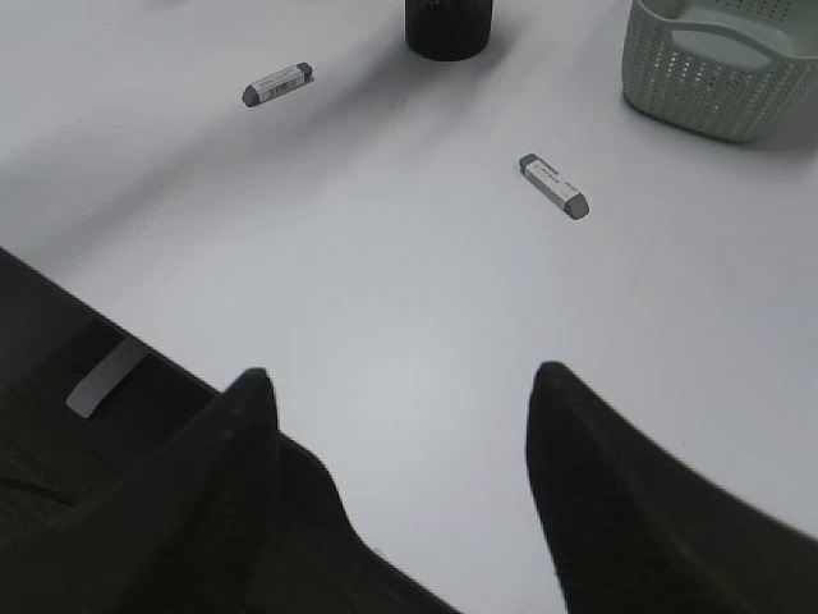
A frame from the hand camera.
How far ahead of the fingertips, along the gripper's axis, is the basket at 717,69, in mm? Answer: Close to 360 millimetres.
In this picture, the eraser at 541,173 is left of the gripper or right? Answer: Right!
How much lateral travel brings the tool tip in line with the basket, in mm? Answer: About 226 millimetres to the right, I think.
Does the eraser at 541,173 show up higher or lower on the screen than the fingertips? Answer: In the image, the eraser at 541,173 appears higher than the fingertips.
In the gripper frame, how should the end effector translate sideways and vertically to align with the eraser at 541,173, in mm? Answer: You'd move 108 millimetres to the right and 46 millimetres down.
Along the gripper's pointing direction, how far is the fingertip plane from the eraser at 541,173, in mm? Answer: 357 millimetres in the pointing direction.
